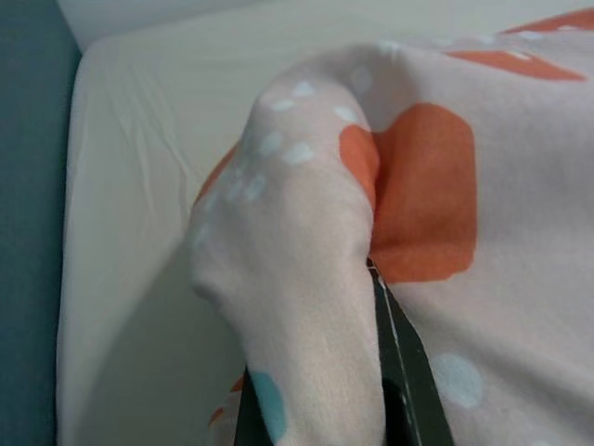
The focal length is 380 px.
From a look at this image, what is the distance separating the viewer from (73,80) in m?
0.589

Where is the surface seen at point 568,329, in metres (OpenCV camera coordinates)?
(0.062, 0.025, 0.087)

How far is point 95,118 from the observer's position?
506mm

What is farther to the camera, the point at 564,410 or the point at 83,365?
the point at 83,365

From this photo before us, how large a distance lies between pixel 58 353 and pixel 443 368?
316 mm

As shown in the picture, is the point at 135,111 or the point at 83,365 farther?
the point at 135,111

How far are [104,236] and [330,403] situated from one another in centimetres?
36.0

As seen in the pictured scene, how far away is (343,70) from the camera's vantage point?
0.410ft

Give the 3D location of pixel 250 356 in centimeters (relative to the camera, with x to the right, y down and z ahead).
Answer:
(-0.9, 2.4, 6.7)

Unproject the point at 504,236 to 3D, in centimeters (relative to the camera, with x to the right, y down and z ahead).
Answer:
(5.4, 0.4, 10.1)

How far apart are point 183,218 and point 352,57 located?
0.281 m

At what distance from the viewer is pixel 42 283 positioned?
32.7 cm

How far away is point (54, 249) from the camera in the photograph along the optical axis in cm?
36.1

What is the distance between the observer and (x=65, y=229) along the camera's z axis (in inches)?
14.86

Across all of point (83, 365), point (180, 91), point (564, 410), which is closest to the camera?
point (564, 410)

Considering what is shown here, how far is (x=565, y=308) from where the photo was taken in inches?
3.57

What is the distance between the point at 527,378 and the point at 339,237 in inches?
1.98

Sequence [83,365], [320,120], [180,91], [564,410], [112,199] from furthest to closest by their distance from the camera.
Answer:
[180,91] → [112,199] → [83,365] → [320,120] → [564,410]

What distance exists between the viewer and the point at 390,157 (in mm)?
111

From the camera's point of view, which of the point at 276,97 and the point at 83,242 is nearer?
the point at 276,97

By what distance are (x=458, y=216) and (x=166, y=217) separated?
0.320 metres

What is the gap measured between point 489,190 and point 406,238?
0.027 metres

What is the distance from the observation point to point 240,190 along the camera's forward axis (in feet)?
0.332
